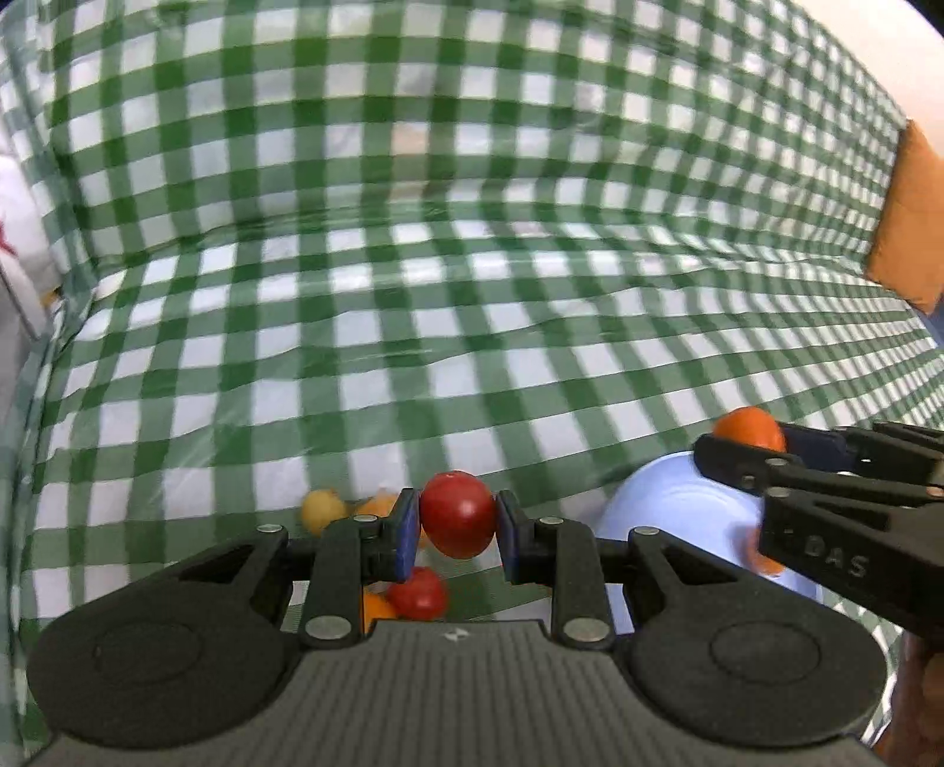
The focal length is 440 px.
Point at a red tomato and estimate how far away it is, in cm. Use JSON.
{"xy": [457, 504], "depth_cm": 13.9}
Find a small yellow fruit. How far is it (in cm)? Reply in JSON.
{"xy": [323, 507], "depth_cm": 22.6}
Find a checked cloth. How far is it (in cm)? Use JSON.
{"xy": [359, 249], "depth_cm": 37.4}
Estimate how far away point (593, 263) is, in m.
0.406
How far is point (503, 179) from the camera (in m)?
0.408
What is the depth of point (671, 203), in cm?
48.0
